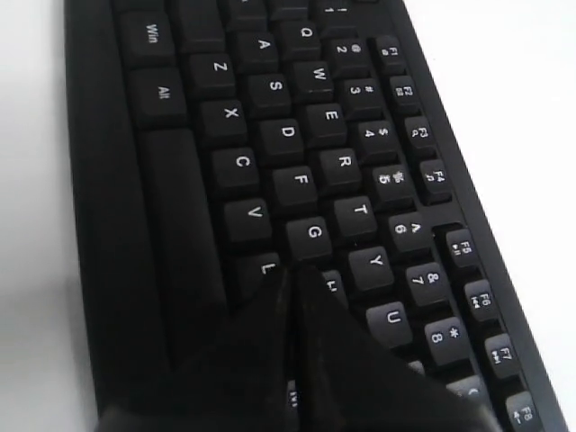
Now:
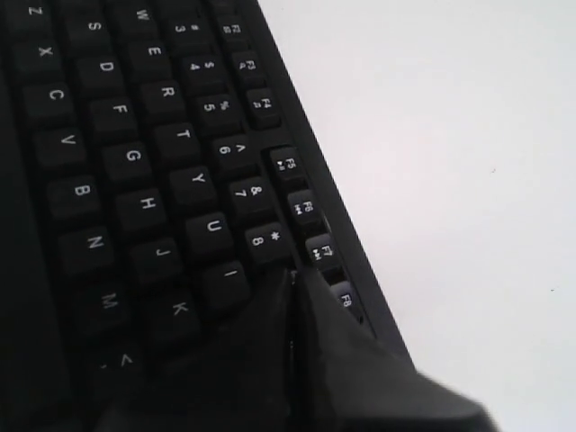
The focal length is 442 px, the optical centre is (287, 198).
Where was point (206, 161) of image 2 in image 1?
[383, 241]
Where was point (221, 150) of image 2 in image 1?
[397, 229]
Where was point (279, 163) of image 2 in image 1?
[454, 246]
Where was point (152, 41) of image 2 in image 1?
[329, 104]
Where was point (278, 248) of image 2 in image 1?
[457, 347]
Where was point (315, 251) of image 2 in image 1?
[494, 353]
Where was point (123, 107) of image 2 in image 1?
[304, 177]
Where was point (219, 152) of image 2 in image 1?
[395, 231]
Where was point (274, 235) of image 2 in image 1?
[453, 331]
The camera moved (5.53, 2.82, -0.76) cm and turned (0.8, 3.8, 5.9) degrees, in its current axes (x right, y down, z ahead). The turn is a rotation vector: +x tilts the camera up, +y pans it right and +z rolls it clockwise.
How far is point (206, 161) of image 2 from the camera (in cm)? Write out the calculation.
Match in image 1: (383, 241)
Lens distortion: small
Corrected for the turn = (383, 241) rotated by (-0.8, -3.8, -5.9) degrees = (357, 238)
Disparity in x = 357 - 206 = 151 px
Pixels from centre = 357 - 287 = 70 px
Depth = (focal length * move right - pixels from centre * move ahead) / disparity = (442 * 5.53 - 70 * (-0.76)) / 151 = (2444.26 - (-53.2)) / 151 = 2497.46 / 151 = 16.5 cm
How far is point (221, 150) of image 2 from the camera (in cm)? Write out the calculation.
Match in image 1: (397, 229)
Lens distortion: small
Corrected for the turn = (397, 229) rotated by (-0.8, -3.8, -5.9) degrees = (369, 225)
Disparity in x = 369 - 221 = 148 px
Pixels from centre = 369 - 287 = 82 px
Depth = (focal length * move right - pixels from centre * move ahead) / disparity = (442 * 5.53 - 82 * (-0.76)) / 148 = (2444.26 - (-62.32)) / 148 = 2506.58 / 148 = 16.9 cm
